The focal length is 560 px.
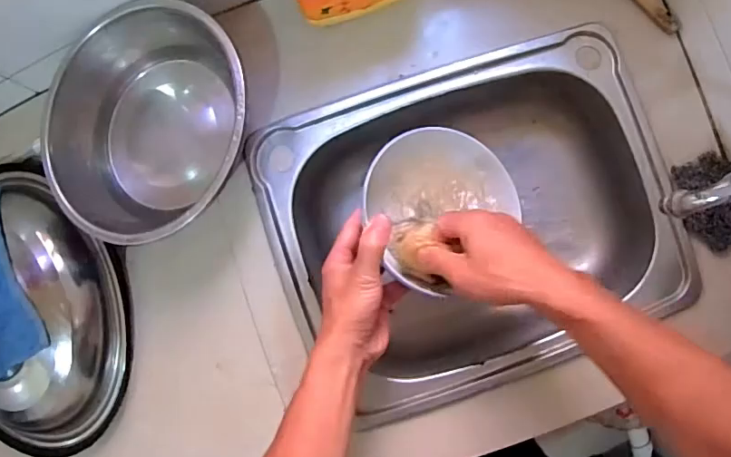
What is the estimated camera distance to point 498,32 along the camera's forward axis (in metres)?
0.619

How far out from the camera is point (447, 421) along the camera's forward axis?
635mm

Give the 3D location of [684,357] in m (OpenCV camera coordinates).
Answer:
(0.218, 0.095, 0.336)

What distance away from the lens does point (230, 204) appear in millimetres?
644

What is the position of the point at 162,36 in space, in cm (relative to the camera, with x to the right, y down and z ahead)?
(-24.0, -20.8, 58.1)

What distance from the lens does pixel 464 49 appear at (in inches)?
24.34

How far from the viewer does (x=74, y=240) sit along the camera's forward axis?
659mm

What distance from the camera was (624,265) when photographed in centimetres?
68.1

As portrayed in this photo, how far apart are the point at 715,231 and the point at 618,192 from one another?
0.457ft

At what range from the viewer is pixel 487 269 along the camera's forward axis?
17.35 inches

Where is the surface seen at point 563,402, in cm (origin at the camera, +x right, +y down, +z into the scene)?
(23.2, 21.8, 62.8)

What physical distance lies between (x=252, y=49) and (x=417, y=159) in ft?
0.856

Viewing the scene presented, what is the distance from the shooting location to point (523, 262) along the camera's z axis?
42.3 cm

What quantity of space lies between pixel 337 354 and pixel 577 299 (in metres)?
0.217

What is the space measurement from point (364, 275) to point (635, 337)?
237 millimetres

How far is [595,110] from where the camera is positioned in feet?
2.223
